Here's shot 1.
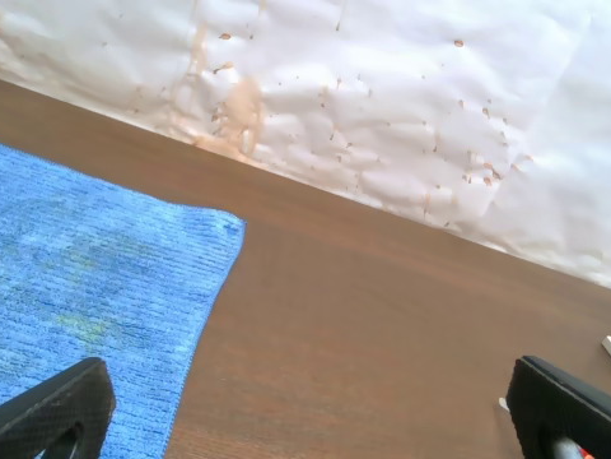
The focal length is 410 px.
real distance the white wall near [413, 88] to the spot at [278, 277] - 32.6 cm.
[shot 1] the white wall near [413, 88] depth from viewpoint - 55.4 cm.
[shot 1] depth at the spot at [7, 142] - 44.7 cm.
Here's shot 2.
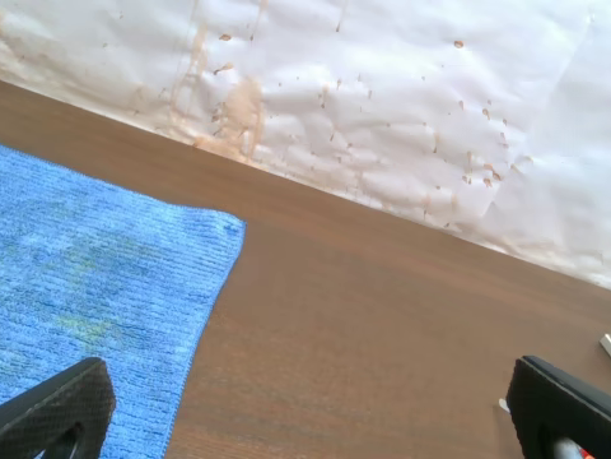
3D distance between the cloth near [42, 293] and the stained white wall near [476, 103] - 54.1 cm.
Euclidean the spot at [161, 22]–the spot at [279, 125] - 20.4 cm.
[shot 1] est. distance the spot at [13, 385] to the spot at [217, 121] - 43.4 cm.
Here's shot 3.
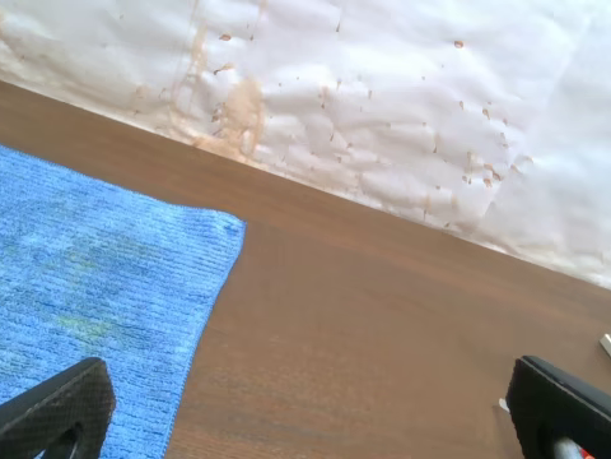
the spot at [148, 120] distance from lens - 59.6 cm.
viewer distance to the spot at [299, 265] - 43.6 cm.
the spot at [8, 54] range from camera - 56.9 cm.
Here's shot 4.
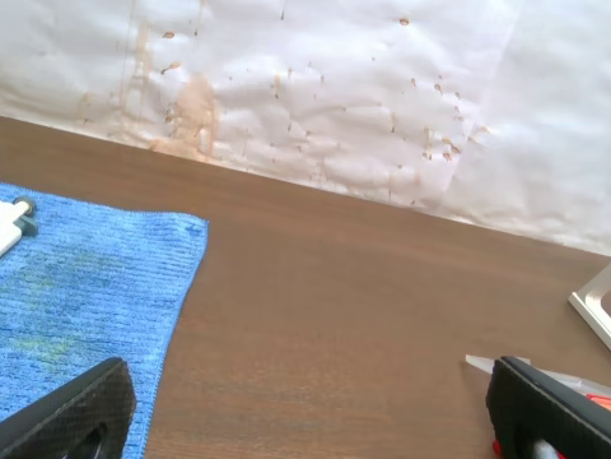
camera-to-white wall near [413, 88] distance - 56.5 cm.
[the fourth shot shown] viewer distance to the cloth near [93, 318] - 30.4 cm.
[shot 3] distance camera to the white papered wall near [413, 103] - 56.2 cm.
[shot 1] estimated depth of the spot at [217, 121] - 59.1 cm.
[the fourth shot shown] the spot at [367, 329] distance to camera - 38.0 cm.
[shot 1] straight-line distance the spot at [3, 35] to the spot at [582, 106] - 79.4 cm.
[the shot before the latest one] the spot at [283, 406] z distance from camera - 28.7 cm.
